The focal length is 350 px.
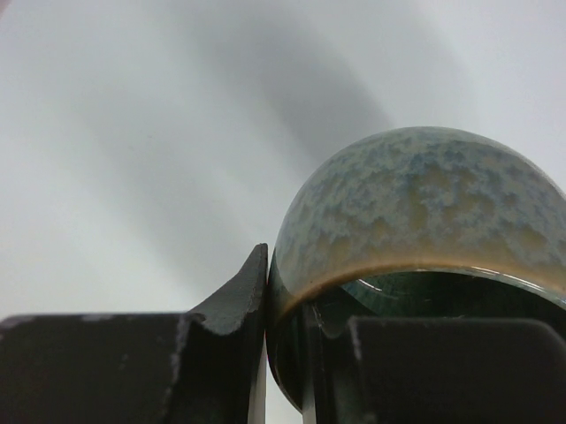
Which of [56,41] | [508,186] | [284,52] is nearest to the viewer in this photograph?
[508,186]

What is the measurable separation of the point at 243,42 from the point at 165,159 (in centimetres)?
10.8

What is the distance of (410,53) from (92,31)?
231 mm

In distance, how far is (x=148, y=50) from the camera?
25.4 centimetres

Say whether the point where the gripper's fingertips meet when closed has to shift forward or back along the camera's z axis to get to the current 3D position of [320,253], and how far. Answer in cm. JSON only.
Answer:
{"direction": "back", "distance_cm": 5.6}

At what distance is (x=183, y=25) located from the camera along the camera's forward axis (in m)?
0.24

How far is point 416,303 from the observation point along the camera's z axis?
0.527ft

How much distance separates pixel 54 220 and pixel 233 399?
319 mm

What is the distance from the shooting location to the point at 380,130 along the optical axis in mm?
247

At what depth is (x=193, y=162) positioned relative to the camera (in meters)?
0.28

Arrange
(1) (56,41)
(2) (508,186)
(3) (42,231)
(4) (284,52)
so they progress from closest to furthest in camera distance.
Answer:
(2) (508,186), (4) (284,52), (1) (56,41), (3) (42,231)

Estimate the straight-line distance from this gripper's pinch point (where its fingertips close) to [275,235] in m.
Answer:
0.13

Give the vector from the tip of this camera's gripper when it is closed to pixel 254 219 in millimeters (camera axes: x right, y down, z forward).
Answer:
(-25, -12, 132)

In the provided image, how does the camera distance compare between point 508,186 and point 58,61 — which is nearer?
point 508,186

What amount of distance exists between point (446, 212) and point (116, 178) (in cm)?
27.5

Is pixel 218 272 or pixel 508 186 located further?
pixel 218 272

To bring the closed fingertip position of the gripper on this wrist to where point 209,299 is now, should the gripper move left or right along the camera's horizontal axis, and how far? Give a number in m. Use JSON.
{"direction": "left", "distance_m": 0.019}

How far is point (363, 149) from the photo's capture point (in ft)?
0.36

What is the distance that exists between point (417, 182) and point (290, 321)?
2.08 inches

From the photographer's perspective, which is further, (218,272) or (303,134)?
(218,272)

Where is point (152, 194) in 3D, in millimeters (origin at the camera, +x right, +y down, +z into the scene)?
(-112, -16, 288)

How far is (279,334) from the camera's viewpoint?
0.340ft

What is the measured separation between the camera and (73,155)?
28.7cm

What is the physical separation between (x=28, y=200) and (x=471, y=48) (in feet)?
1.23

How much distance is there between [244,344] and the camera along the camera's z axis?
0.06 m

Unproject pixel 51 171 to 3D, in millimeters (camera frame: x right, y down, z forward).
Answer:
(-203, -36, 295)

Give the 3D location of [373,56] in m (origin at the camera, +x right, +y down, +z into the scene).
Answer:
(0.059, -0.107, 0.234)
